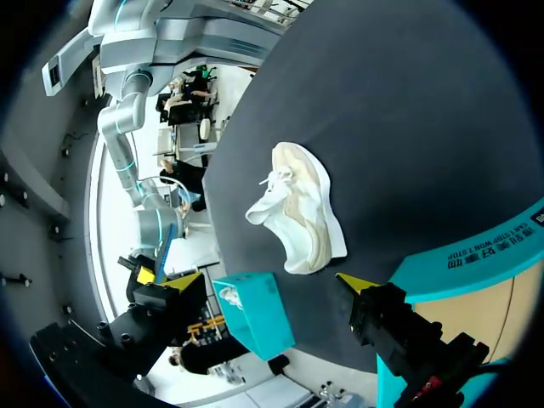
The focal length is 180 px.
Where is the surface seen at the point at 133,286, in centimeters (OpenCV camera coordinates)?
(-27.2, 15.4, 25.4)

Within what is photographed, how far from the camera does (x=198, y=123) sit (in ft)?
11.991

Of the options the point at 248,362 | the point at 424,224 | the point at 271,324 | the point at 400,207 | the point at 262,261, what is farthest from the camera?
the point at 248,362

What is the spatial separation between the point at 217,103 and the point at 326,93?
3.415 meters

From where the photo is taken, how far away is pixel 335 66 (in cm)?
27.3

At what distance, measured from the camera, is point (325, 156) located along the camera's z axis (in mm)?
350

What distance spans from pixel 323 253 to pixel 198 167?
2.530 m

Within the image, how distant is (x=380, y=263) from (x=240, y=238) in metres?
0.598

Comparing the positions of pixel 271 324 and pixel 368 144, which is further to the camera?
pixel 271 324

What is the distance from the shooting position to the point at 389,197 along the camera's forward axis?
24.8 centimetres

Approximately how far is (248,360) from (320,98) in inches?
127.51

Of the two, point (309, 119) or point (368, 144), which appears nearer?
point (368, 144)

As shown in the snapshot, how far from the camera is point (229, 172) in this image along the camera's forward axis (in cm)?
77.2

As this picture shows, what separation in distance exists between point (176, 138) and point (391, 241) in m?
3.682

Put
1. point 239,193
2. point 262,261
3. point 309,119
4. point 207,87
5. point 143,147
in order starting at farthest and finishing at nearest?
1. point 207,87
2. point 143,147
3. point 239,193
4. point 262,261
5. point 309,119

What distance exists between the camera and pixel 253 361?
211.1 centimetres

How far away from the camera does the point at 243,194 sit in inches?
26.84

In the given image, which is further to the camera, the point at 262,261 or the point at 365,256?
the point at 262,261

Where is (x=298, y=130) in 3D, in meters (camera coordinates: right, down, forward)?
(0.068, -0.187, 0.399)

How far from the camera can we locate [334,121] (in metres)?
0.314

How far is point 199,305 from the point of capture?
0.086 m

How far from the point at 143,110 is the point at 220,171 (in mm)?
496

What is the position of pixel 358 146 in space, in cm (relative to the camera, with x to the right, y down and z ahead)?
(15.8, -11.1, 28.2)
